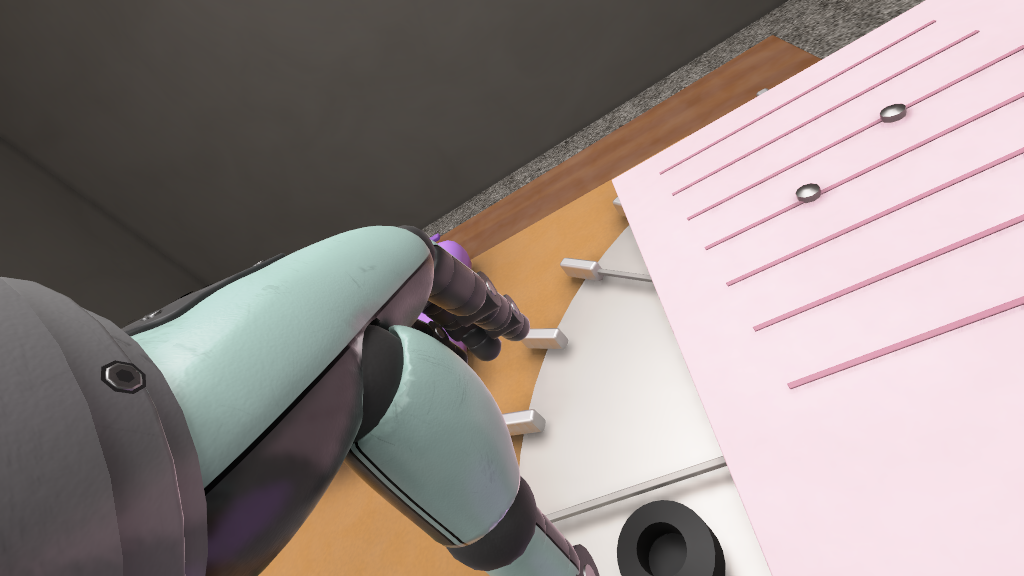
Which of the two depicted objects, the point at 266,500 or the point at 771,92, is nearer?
the point at 266,500

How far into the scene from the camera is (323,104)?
8.700ft

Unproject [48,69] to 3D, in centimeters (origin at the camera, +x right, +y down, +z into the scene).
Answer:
(-240.7, -113.5, 249.9)

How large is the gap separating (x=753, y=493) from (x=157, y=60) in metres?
3.226

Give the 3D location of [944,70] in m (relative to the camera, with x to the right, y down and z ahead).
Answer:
(0.419, -0.211, 0.466)

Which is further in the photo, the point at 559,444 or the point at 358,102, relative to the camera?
the point at 358,102

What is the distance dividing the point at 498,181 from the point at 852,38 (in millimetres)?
1818

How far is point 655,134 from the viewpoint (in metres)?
0.782

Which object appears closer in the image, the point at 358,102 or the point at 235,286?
the point at 235,286

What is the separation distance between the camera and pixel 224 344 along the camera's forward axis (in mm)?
65

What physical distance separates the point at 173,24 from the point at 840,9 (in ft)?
10.240

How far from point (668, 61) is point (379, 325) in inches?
113.43

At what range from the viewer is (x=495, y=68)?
2.561 metres

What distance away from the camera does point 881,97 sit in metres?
0.490

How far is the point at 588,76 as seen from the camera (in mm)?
2601

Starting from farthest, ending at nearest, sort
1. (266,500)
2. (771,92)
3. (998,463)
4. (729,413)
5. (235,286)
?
(771,92), (729,413), (998,463), (235,286), (266,500)

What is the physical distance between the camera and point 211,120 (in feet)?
8.821

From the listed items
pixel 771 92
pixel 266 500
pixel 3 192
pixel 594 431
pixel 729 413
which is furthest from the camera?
pixel 3 192

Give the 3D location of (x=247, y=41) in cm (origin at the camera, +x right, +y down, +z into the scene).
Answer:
(-134.4, -125.2, 244.4)

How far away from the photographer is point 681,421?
41.9cm

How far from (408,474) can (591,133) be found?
109.45 inches

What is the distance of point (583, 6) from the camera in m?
2.390

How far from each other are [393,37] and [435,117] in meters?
0.445
